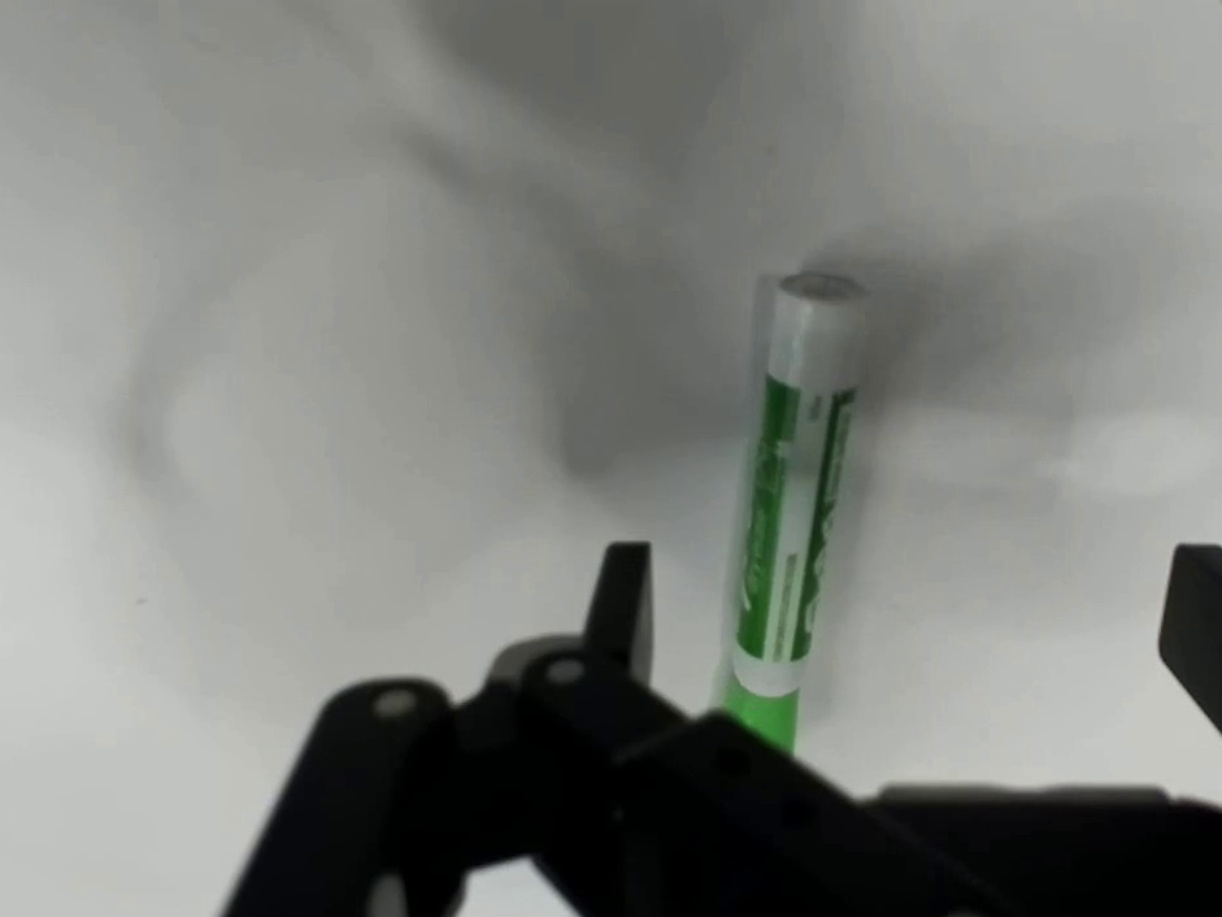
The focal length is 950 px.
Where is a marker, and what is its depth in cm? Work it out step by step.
Position in the image: (799, 505)
Opposite edges: (743, 505), (833, 516)
Apparent span = √((833 - 743)² + (516 - 505)²) = 91 px
Physical span ≈ 1.8 cm
Distance = focal length × physical span / apparent span = 950 × 1.8 / 91 = 18.8 cm
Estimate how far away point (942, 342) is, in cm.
19.2
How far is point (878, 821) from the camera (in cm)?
8.1
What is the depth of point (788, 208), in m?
0.18
